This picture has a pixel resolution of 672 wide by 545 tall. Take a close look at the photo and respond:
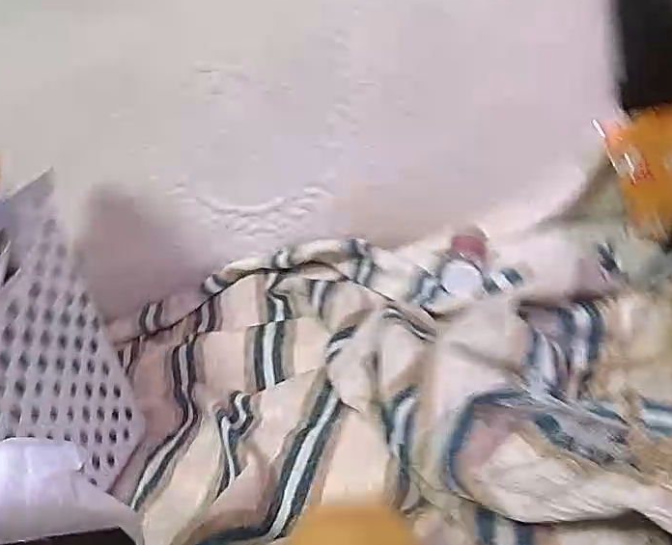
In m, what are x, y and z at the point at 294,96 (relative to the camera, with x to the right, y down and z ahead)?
(-0.028, -0.118, 0.473)

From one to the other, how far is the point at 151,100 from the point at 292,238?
14.3cm

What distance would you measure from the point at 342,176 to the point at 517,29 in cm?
15.0

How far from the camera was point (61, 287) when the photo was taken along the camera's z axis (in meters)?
0.378

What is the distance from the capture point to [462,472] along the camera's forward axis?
8.38 inches

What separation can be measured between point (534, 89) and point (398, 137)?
9.3 cm

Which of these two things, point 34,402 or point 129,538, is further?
point 34,402

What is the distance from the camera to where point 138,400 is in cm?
44.3

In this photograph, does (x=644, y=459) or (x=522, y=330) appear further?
(x=522, y=330)

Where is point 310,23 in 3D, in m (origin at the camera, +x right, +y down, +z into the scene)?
(-0.017, -0.167, 0.461)

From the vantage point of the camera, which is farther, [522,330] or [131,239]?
[131,239]

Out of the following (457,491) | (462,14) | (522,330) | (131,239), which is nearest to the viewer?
(457,491)

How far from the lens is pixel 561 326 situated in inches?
10.99

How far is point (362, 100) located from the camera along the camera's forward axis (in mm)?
464

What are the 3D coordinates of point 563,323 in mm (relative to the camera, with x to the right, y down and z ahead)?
(91, 19, 280)

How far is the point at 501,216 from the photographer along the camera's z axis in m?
0.445

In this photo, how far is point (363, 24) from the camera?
1.489 feet

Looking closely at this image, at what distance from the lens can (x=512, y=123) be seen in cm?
44.6

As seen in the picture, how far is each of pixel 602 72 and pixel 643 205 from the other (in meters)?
0.095

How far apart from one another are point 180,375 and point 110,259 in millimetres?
136

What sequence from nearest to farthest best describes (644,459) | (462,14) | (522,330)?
(644,459) < (522,330) < (462,14)

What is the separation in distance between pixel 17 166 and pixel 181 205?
0.147 m

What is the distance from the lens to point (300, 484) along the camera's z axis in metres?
0.295
